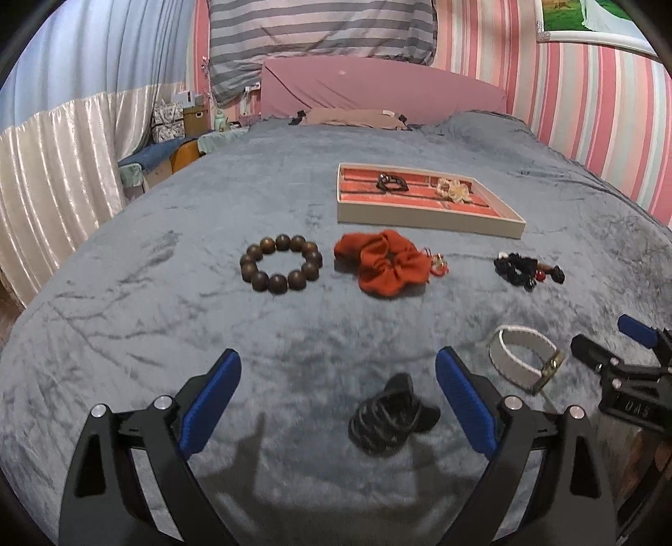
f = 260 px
point (495, 193) camera depth (m) = 0.57
point (489, 85) distance from point (559, 293) (m) = 2.19
farther from viewpoint point (407, 308) vs point (228, 134) = point (228, 134)
point (514, 104) vs point (559, 293) nearer = point (559, 293)
point (228, 134)–point (241, 102) distance (m) = 0.41
distance camera to point (241, 102) (m) = 1.68
3D distance between point (514, 104) and point (407, 308) (m) = 2.31
